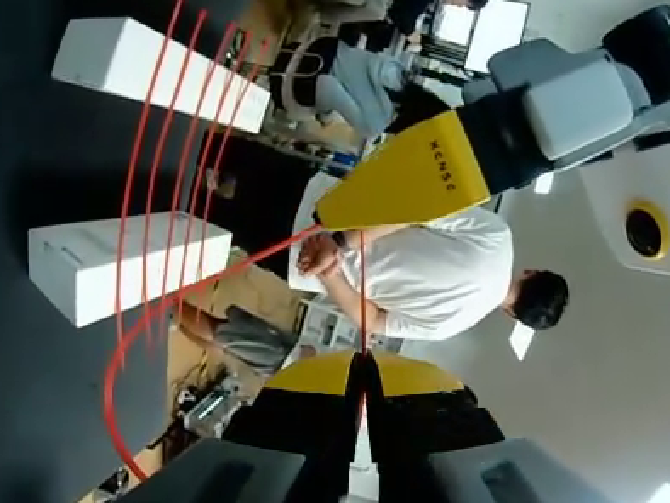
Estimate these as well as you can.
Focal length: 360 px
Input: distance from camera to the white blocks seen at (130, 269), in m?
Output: about 0.331 metres
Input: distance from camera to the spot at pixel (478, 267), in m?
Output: about 0.916 metres
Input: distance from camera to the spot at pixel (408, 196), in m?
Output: about 0.094 metres
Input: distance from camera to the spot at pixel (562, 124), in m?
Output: about 0.076 metres
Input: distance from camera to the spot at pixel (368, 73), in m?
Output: about 1.203 metres
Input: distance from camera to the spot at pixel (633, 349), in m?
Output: about 1.553 metres
